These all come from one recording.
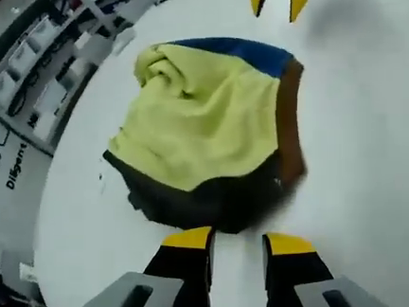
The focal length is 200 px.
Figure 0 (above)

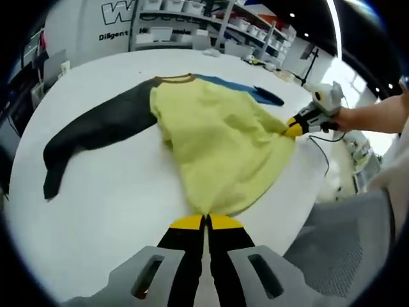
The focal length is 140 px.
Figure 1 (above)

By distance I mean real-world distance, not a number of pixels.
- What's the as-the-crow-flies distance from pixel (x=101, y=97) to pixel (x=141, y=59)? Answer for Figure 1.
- 42 cm
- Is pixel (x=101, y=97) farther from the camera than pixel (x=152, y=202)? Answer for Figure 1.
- Yes
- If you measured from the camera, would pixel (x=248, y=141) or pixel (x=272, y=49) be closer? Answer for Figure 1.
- Pixel (x=248, y=141)
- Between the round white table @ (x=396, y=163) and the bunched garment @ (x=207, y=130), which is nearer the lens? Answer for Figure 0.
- The round white table
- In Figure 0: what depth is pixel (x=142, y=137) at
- 20 cm
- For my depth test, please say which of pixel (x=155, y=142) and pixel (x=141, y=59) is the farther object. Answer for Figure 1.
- Pixel (x=141, y=59)
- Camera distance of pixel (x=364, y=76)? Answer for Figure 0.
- 14 cm
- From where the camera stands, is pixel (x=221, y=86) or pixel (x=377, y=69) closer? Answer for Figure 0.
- Pixel (x=377, y=69)
